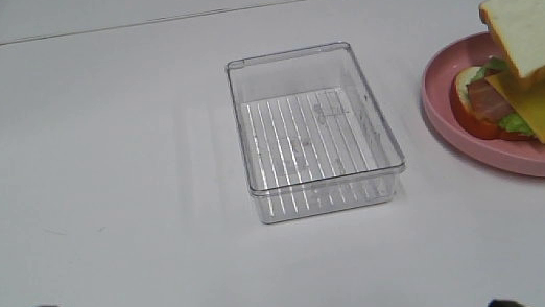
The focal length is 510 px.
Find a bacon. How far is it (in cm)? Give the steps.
Pixel: (490, 105)
Edges: (475, 113), (496, 92)
Span in pixels = √((496 - 475)² + (113 - 92)²) = 30 px
Actual span ≈ 2.9 cm
Depth = focal length · actual span / span in pixels = 510 · 2.9 / 30 = 49.3 cm
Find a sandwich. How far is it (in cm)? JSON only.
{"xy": [543, 91], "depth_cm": 49.0}
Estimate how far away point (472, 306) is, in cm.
39.3
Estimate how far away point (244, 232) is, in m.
0.455
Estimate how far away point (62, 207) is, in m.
0.489
